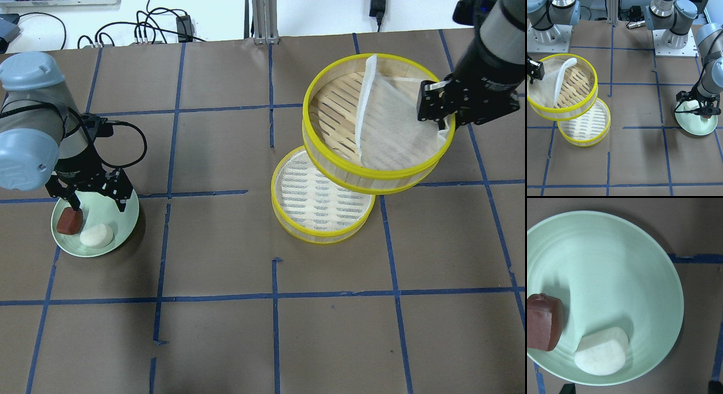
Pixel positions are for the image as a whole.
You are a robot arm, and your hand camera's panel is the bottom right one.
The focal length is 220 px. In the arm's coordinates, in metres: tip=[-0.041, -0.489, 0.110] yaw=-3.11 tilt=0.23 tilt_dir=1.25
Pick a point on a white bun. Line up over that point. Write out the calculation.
White bun: at (601, 350)
Going straight down, the gripper lands at: (641, 329)
Offset right in the image ~ -0.042 m
Offset up in the image ~ -0.009 m
Image right, in the arm's axes = (cos(yaw), sin(yaw)) = (cos(-3.11), sin(-3.11)) = (-1.000, -0.032)
Image up, in the arm's axes = (-sin(yaw), cos(yaw)) = (0.032, -1.000)
Move = offset right * image right + offset up * image up = -0.042 * (-1.000, -0.032) + (-0.009) * (0.032, -1.000) = (0.042, 0.010) m
Goal = tip + move = (-0.041, -0.489) + (0.042, 0.010) = (0.001, -0.479) m
Distance to move = sqrt(0.042**2 + 0.010**2) = 0.043 m
Lined up before moving (within 0.02 m)? 0.043 >= 0.02, so no
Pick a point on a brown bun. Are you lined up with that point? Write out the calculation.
Brown bun: at (543, 321)
Going straight down, the gripper lands at: (641, 329)
Offset right in the image ~ -0.100 m
Offset up in the image ~ 0.025 m
Image right, in the arm's axes = (cos(yaw), sin(yaw)) = (cos(-3.11), sin(-3.11)) = (-1.000, -0.032)
Image up, in the arm's axes = (-sin(yaw), cos(yaw)) = (0.032, -1.000)
Move = offset right * image right + offset up * image up = -0.100 * (-1.000, -0.032) + 0.025 * (0.032, -1.000) = (0.101, -0.022) m
Goal = tip + move = (-0.041, -0.489) + (0.101, -0.022) = (0.060, -0.511) m
Distance to move = sqrt(0.101**2 + (-0.022)**2) = 0.103 m
Lined up (within 0.02 m)? 0.103 >= 0.02, so no
